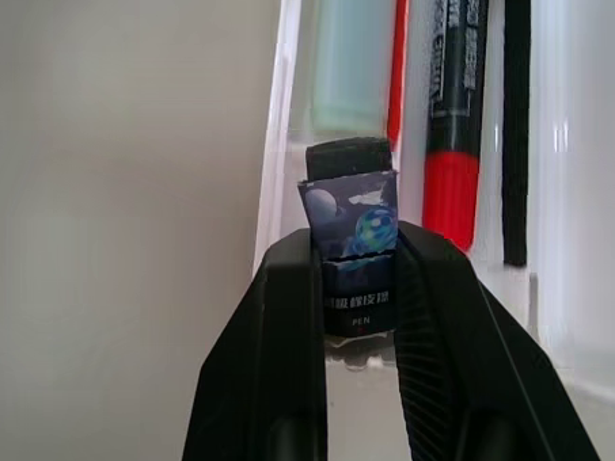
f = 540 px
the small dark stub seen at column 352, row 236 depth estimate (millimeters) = 91
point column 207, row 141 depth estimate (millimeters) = 167
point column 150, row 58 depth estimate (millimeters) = 164
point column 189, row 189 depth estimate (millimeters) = 164
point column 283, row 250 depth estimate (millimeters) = 88
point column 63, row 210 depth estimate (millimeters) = 155
